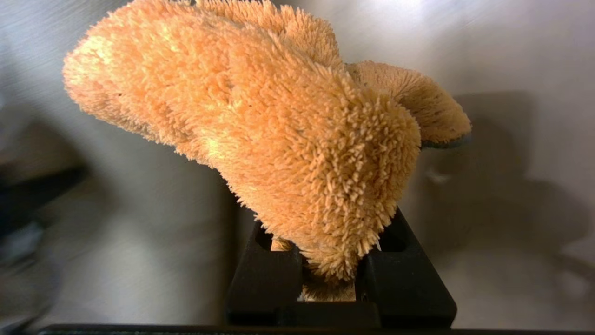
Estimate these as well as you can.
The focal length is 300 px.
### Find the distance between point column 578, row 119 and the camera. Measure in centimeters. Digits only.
13.8

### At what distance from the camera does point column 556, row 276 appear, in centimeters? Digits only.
16.6

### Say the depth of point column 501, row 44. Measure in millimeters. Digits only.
146

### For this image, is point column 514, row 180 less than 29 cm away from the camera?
yes

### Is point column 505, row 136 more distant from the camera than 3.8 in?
yes

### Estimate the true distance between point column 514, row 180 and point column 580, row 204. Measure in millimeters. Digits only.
29

